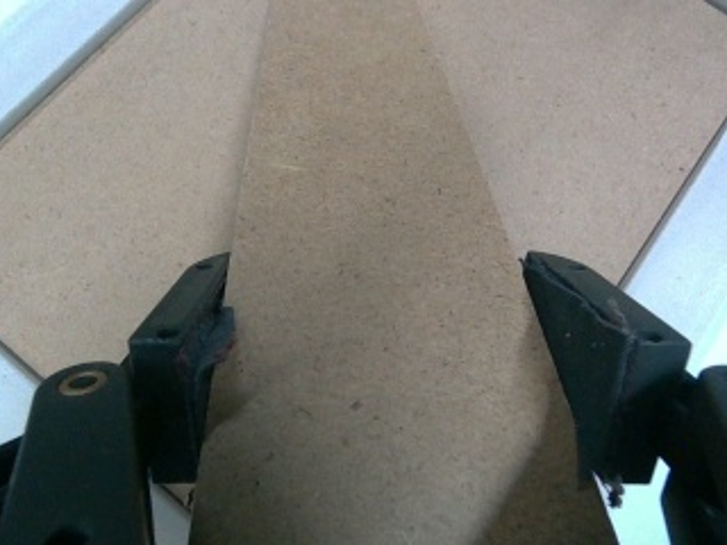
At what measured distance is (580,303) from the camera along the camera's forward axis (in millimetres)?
77

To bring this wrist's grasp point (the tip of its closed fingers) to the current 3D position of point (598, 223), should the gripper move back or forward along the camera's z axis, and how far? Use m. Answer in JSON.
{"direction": "forward", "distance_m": 0.030}

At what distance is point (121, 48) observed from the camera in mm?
176

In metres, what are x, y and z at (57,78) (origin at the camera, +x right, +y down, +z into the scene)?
(-0.112, -0.071, 0.173)

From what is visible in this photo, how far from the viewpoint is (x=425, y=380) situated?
0.253 ft

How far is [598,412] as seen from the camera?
0.073 m

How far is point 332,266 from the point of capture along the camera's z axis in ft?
0.278

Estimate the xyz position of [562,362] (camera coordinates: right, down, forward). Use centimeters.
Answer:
(3.2, 1.4, 8.1)

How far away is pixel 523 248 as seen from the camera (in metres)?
0.138

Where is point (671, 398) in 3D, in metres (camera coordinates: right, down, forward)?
(0.043, 0.017, 0.070)

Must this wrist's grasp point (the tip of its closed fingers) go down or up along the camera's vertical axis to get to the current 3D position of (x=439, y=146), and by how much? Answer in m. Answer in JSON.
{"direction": "up", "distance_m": 0.032}

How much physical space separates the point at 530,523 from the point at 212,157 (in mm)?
119

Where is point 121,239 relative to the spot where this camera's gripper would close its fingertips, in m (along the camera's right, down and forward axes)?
(-0.070, -0.015, 0.018)

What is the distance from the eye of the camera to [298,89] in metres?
0.106

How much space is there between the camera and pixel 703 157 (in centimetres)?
15.9

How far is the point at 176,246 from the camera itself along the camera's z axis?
0.422 ft

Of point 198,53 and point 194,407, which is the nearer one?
point 194,407

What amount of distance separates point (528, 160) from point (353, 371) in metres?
0.108

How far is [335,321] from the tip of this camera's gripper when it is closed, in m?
0.034

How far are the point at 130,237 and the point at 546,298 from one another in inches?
4.17

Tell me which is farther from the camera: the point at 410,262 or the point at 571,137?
the point at 571,137

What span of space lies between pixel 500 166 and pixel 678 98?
0.218 ft

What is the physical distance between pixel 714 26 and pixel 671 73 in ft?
0.087

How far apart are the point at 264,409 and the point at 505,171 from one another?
11.2 centimetres

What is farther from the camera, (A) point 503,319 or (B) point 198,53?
(B) point 198,53

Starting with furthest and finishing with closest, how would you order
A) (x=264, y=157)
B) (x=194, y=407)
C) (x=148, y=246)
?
(x=148, y=246) → (x=264, y=157) → (x=194, y=407)

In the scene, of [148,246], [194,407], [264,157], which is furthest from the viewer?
[148,246]
